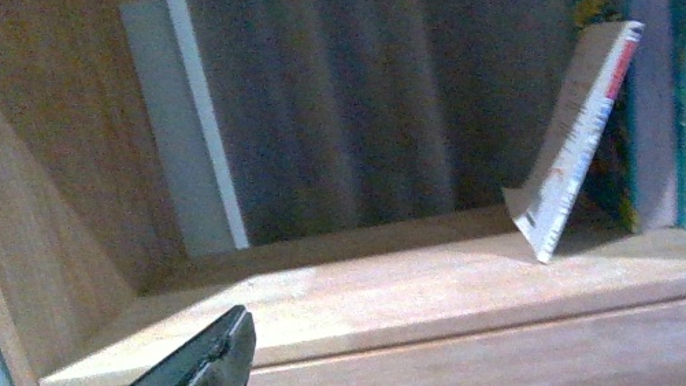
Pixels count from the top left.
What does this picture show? A mostly empty light wooden shelf with a few books at its right end, a grey curtain behind it and a dark gripper part at the bottom edge.
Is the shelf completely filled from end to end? No, it's mostly empty.
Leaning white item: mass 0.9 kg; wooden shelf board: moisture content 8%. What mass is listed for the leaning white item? 0.9 kg
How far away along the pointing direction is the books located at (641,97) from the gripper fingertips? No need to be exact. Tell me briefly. About 37 cm along the axis.
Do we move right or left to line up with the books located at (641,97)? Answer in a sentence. It's right for the books located at (641,97).
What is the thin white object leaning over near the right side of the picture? It is a thin paperback book or booklet.
